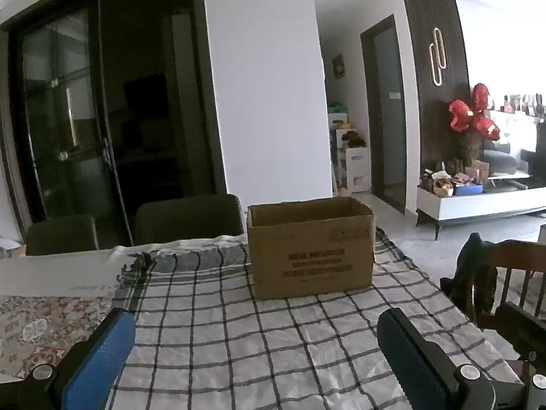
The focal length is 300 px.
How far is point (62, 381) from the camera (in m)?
0.063
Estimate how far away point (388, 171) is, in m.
3.192
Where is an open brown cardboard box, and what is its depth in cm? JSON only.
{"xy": [311, 248], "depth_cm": 50.8}
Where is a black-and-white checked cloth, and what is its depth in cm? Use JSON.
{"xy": [260, 361], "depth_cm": 40.5}
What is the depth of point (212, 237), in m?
0.909
